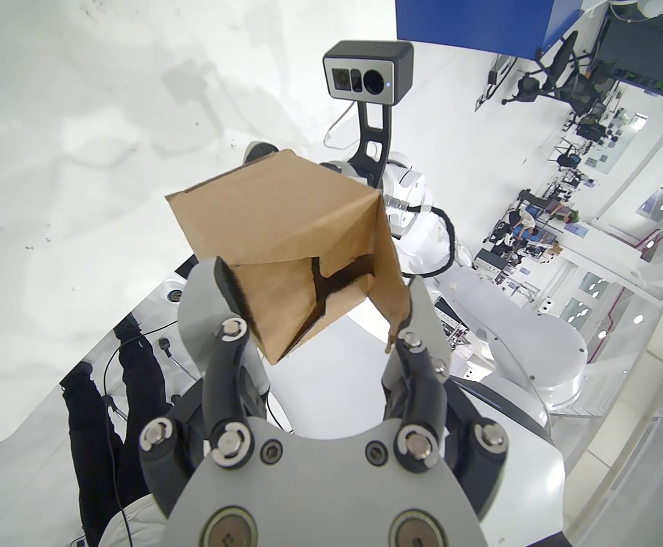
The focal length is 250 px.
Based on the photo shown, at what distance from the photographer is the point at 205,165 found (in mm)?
344

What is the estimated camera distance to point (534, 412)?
0.996ft

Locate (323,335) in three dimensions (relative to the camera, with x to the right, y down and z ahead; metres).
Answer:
(0.002, 0.096, 0.430)

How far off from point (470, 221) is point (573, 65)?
2430 millimetres

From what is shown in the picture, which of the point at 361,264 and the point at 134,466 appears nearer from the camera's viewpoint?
the point at 361,264

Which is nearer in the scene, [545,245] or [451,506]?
[451,506]

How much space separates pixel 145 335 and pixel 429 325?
1458 mm

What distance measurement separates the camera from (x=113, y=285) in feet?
1.121

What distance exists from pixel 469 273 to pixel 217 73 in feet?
1.617

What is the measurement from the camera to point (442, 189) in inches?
108.35

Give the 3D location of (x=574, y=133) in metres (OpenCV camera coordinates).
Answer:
(5.103, -2.989, 4.561)

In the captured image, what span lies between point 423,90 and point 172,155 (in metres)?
1.893

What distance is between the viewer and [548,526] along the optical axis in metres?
0.241

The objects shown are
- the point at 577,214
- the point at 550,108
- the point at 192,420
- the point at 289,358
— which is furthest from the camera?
the point at 577,214

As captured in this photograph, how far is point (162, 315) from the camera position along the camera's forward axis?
1210 mm

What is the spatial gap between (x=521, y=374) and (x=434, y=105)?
207.7cm

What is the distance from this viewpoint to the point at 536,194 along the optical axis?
5431 mm

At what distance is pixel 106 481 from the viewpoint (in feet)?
2.189

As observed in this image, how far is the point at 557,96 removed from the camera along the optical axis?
215.3 centimetres

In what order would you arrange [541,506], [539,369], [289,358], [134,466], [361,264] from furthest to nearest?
[134,466]
[289,358]
[539,369]
[541,506]
[361,264]

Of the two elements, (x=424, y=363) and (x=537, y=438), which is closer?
(x=424, y=363)

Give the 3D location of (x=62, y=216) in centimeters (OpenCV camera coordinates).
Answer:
(-29.9, -7.3, 26.5)

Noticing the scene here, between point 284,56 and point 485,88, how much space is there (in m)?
2.713
